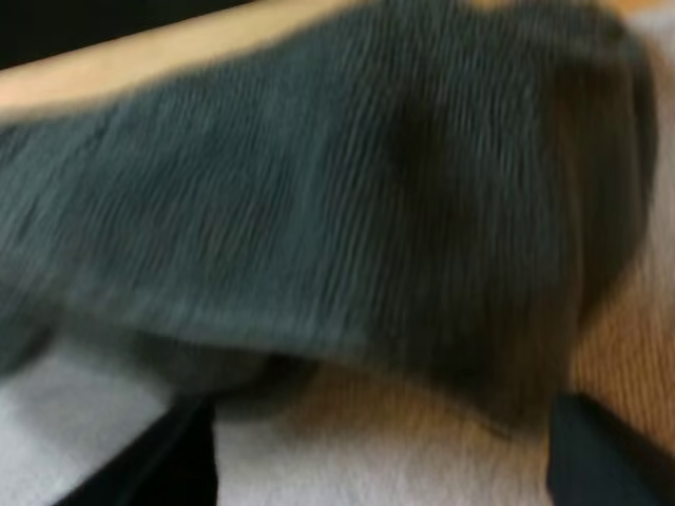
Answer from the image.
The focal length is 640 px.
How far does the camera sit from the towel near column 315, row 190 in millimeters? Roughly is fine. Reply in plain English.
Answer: The range from the camera to the towel near column 315, row 190 is 171 mm.
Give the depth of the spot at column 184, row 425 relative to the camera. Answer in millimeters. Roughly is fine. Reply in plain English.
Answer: The spot at column 184, row 425 appears at a camera distance of 91 mm.
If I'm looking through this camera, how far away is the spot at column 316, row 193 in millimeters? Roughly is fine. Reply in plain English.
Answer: The spot at column 316, row 193 lies at roughly 170 mm from the camera.
